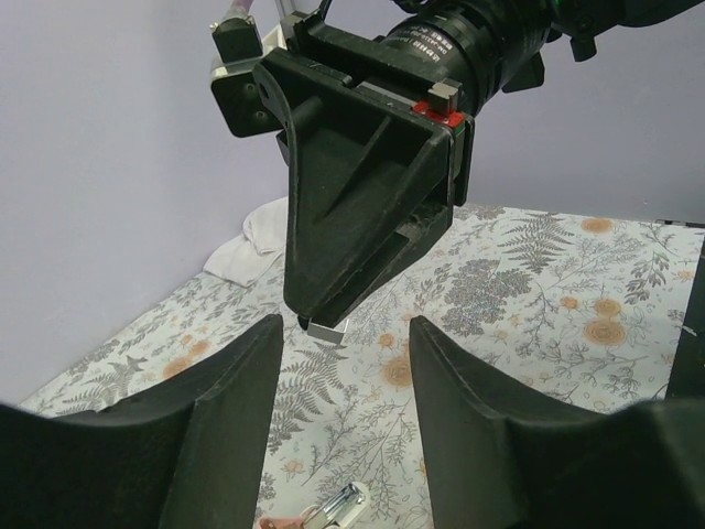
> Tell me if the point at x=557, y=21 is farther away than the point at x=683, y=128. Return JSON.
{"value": false}
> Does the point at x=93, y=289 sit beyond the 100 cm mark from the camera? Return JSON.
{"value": false}
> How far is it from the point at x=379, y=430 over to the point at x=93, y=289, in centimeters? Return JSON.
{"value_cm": 50.5}
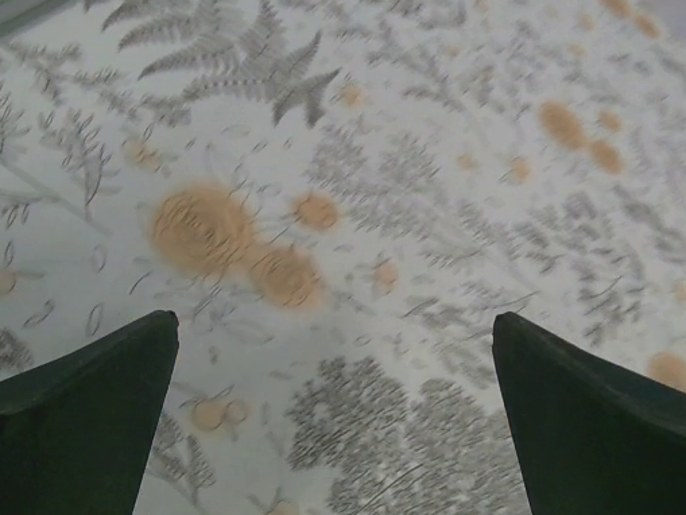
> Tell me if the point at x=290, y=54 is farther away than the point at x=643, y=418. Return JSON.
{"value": true}
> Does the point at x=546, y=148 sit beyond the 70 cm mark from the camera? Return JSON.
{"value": false}
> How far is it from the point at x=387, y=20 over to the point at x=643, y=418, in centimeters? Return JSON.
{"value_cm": 31.3}
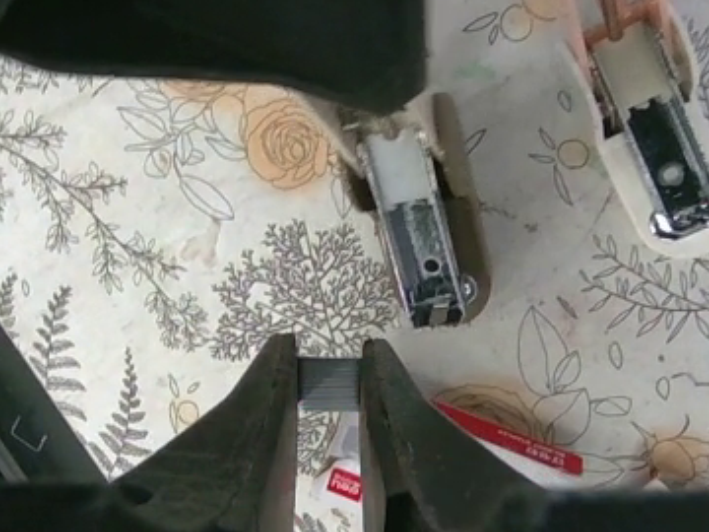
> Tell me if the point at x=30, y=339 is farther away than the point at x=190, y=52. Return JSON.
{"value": true}
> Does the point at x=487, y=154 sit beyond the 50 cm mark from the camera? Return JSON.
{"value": false}
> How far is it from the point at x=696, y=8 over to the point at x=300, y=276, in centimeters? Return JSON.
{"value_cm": 13.1}
